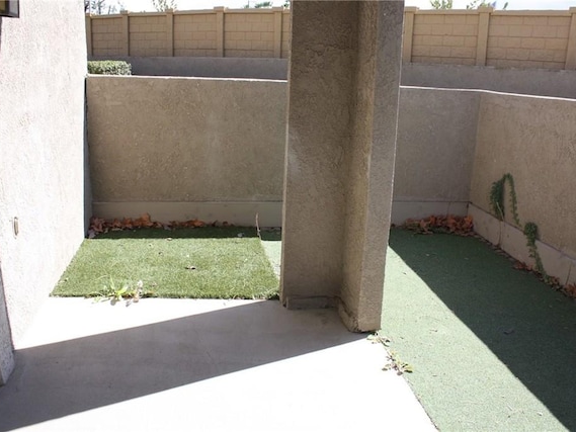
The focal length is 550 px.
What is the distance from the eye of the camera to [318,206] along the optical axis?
4.42 m

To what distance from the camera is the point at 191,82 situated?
21.5 feet

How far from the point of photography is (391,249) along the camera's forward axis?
6.28 metres

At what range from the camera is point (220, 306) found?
179 inches

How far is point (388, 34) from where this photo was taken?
371 centimetres

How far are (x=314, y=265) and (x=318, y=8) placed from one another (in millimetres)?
2009

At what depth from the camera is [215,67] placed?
15009 millimetres

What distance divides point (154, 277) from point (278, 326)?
1442 millimetres

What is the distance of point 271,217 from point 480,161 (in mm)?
2778

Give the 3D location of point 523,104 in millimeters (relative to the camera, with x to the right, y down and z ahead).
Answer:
(2635, -1244, 6127)

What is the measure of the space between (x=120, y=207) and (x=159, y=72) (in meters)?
10.1

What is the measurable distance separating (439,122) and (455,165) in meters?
0.60

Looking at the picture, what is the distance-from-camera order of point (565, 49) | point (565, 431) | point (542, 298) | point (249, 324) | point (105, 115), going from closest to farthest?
point (565, 431)
point (249, 324)
point (542, 298)
point (105, 115)
point (565, 49)

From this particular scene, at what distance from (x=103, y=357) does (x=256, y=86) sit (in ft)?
13.1

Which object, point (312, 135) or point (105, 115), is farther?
point (105, 115)

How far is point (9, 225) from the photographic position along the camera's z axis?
361cm

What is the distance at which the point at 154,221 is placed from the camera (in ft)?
22.3

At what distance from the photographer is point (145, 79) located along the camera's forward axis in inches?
253

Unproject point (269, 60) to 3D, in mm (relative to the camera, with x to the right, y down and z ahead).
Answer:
(-480, -4108, 14512)

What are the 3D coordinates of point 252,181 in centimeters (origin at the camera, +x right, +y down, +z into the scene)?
(-44, -43, 688)

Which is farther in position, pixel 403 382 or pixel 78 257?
pixel 78 257

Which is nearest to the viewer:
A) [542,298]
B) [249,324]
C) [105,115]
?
[249,324]
